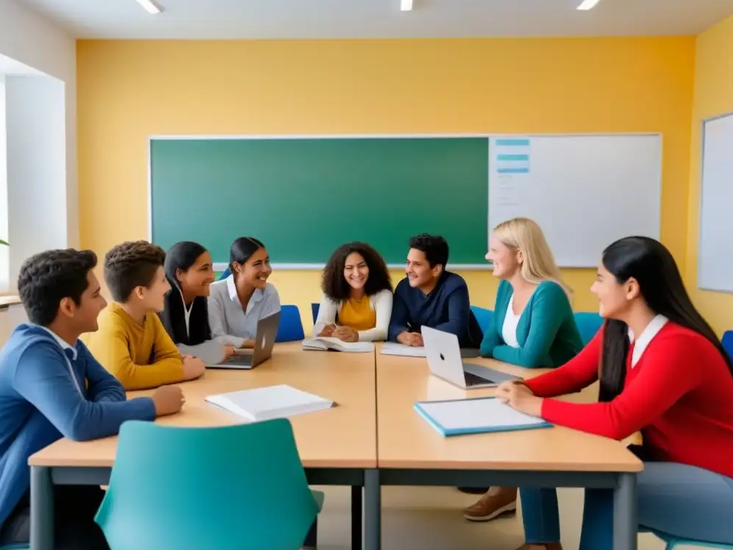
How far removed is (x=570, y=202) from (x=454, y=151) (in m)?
0.93

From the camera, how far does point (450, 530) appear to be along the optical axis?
2447 mm

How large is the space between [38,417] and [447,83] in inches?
144

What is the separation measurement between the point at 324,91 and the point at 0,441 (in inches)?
136

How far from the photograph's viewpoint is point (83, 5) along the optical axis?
3.77 metres

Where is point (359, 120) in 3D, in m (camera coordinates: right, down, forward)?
(-0.05, -1.15, 4.41)

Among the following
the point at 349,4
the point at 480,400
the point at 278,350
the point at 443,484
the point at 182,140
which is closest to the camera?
the point at 443,484

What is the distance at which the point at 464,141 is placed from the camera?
439 centimetres

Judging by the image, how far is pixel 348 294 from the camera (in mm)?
3347

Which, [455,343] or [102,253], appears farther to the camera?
[102,253]

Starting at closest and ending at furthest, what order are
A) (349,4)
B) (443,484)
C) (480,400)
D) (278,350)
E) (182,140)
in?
(443,484), (480,400), (278,350), (349,4), (182,140)

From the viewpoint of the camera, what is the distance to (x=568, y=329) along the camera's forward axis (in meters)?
2.45

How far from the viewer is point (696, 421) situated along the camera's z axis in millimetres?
1540

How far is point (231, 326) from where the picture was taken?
9.99 feet

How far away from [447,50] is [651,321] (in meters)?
3.29

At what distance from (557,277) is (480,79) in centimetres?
228

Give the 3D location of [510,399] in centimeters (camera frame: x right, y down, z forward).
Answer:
(40, 35, 167)

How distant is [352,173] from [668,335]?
3224mm

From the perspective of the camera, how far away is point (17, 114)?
167 inches

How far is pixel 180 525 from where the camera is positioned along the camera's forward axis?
124cm

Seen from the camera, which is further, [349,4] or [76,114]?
[76,114]

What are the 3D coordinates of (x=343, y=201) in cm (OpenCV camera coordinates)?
(-17, -56, 449)

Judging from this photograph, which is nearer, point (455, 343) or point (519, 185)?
point (455, 343)
